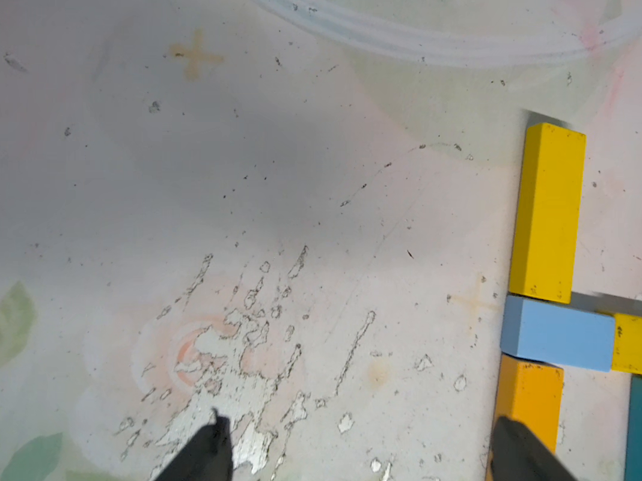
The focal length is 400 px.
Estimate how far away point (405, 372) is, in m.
0.21
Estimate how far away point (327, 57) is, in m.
0.21
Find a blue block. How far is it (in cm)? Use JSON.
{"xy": [552, 333], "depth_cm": 21.3}
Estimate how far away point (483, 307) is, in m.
0.22
